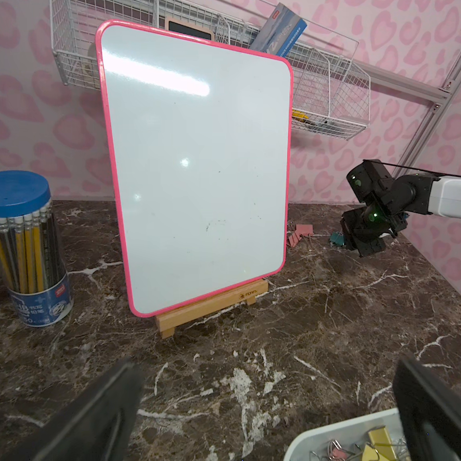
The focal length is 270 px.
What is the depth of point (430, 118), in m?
0.82
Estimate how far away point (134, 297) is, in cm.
36.8
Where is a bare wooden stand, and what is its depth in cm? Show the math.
Location: (175, 317)
Endpoints: (158, 328), (268, 284)
Span in pixels = sqrt((268 - 158)^2 + (328 - 284)^2) = 118 px
Actual span: about 18.6 cm
Distance = focal length * actual span / span in pixels = 270 * 18.6 / 118 = 42.6 cm
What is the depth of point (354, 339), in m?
0.51
